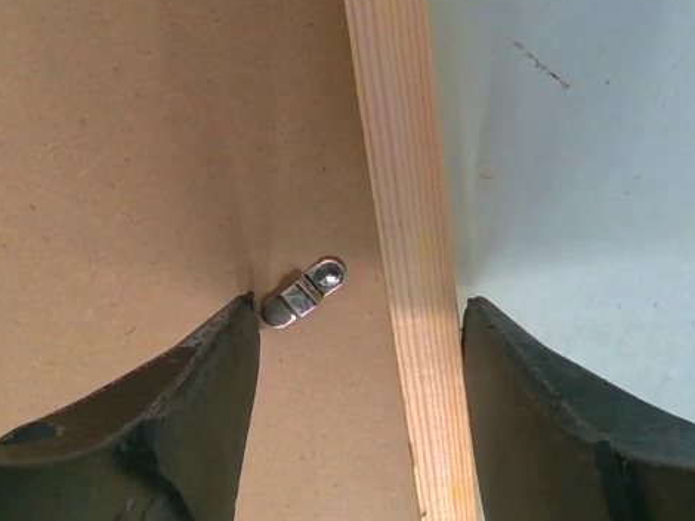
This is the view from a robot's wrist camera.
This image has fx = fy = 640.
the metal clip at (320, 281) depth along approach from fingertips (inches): 0.2
